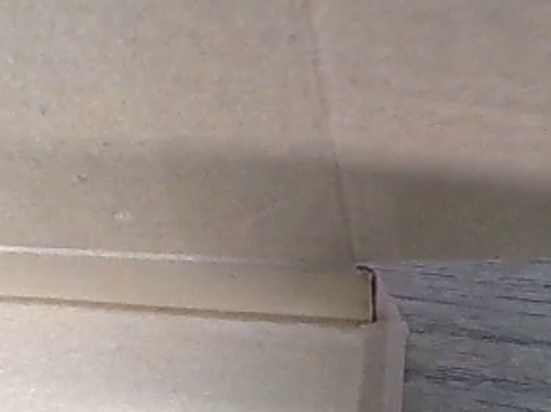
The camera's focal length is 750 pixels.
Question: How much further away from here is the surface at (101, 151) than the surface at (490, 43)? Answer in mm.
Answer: 30 millimetres

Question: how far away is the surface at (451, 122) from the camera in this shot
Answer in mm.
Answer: 88 millimetres

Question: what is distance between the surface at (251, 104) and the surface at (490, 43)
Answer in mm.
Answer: 30 millimetres

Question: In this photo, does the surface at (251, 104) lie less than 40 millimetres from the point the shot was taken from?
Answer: no

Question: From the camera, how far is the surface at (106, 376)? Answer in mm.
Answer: 182 millimetres

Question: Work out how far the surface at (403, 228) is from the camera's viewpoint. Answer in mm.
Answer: 109 millimetres

